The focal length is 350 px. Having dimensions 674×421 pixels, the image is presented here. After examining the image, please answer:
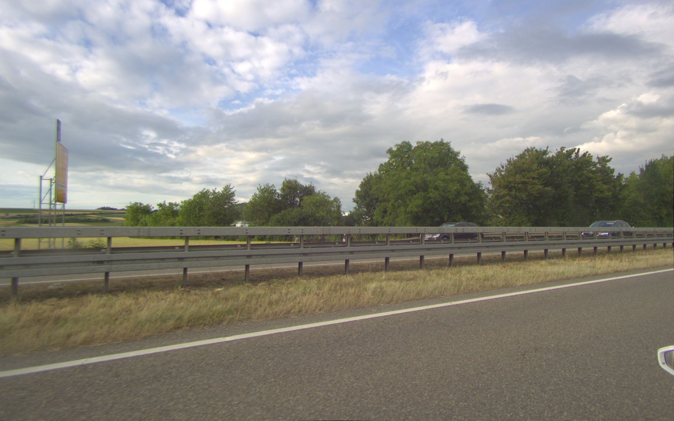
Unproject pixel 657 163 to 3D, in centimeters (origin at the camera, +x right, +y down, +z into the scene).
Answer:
(4624, -691, 5026)

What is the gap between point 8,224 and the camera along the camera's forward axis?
5.89m

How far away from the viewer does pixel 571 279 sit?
8.21 m

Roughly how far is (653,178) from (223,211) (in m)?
67.5

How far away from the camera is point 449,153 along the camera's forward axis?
36.4 m

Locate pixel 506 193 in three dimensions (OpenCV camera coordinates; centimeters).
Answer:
(1595, -180, 3315)

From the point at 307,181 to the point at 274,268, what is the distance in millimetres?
65452

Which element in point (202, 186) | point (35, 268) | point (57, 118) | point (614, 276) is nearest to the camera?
point (35, 268)

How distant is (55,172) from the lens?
1512 centimetres

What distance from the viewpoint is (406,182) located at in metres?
33.5

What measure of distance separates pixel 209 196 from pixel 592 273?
6361 centimetres

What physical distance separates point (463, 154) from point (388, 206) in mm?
10451

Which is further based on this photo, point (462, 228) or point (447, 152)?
point (447, 152)

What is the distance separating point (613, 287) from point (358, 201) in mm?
36040

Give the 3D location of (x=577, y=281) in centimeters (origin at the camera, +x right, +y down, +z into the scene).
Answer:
(550, 152, 797)

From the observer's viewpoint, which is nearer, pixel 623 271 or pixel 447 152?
pixel 623 271

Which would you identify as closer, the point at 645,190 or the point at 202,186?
the point at 645,190

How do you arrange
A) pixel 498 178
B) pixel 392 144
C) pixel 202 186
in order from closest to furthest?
pixel 498 178 → pixel 392 144 → pixel 202 186

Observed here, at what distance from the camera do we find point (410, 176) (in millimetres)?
33208

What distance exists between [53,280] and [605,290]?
36.5ft

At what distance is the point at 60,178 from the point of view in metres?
15.9

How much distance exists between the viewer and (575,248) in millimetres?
15271

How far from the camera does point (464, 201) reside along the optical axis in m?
34.0
